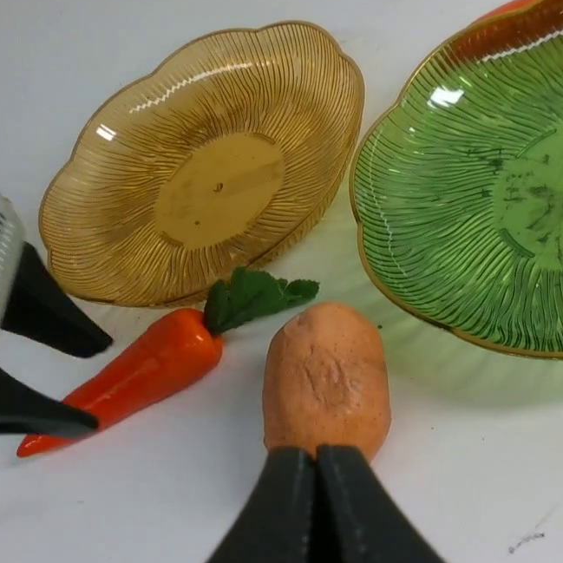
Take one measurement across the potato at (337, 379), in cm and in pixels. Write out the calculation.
Real span ≈ 5.9 cm
Edge pixels: (264, 372), (388, 385)
Span in pixels = √((388 − 264)² + (385 − 372)²) = 125 px
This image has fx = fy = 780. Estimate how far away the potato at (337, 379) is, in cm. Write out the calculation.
Depth = focal length × real span / span in pixels = 780 × 5.9 / 125 = 36.8 cm
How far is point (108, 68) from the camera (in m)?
0.740
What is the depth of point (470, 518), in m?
0.354
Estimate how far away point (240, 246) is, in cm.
50.1
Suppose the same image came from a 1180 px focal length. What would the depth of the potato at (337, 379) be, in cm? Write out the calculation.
Depth = focal length × real span / span in pixels = 1180 × 5.9 / 125 = 55.7 cm
